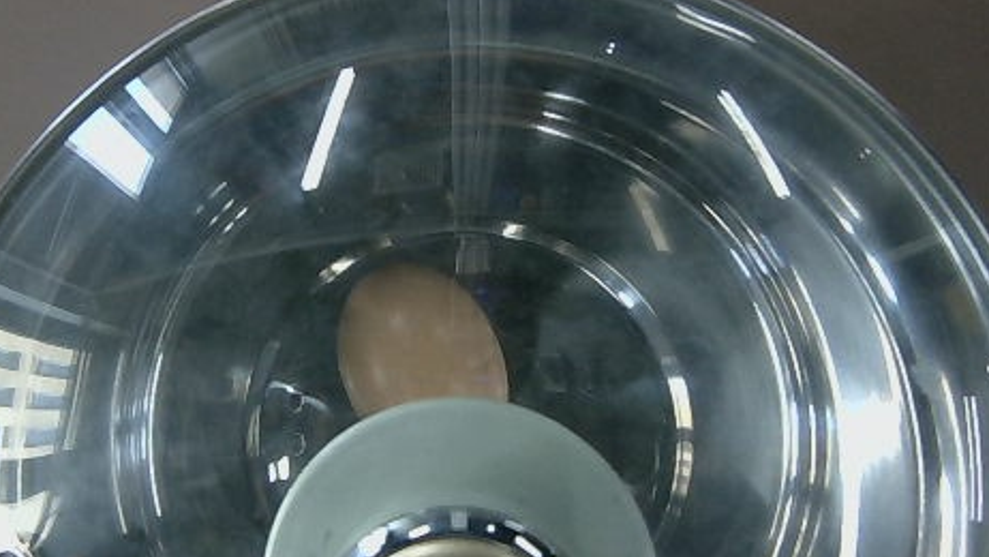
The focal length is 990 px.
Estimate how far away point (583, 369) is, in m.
0.290
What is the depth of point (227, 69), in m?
0.212
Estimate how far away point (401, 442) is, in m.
0.167
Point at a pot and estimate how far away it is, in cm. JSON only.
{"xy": [497, 300], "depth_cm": 28.4}
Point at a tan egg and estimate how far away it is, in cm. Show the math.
Location: (416, 341)
Opposite edges: (338, 344), (492, 327)
Apparent size = sqrt((492 - 338)^2 + (344 - 327)^2) = 155 px
True size: about 4.3 cm
Depth = focal length * true size / apparent size = 990 * 4.3 / 155 = 27.5 cm
